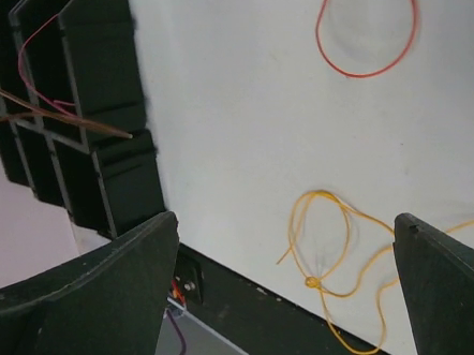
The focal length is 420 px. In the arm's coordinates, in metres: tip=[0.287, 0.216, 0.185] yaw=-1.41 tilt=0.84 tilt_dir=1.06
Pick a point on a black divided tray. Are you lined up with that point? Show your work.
Black divided tray: pixel (79, 61)
Where the gripper would land, going straight down: (458, 117)
Error right in the picture ≈ -0.346 m
Error up in the picture ≈ 0.011 m
Picture right, in the arm's axes = (cos(yaw), sin(yaw)) = (cos(-1.41), sin(-1.41)) = (0.160, -0.987)
Picture up, in the arm's axes = (-sin(yaw), cos(yaw)) = (0.987, 0.160)
Move = error right × picture right + error up × picture up = -0.346 × (0.160, -0.987) + 0.011 × (0.987, 0.160) = (-0.045, 0.343) m
Goal = tip + move = (0.287, 0.216) + (-0.045, 0.343) = (0.242, 0.559) m
Length of the move = √((-0.045)² + 0.343²) = 0.346 m
Lined up (within 0.02 m)? 0.346 ≥ 0.02, so no
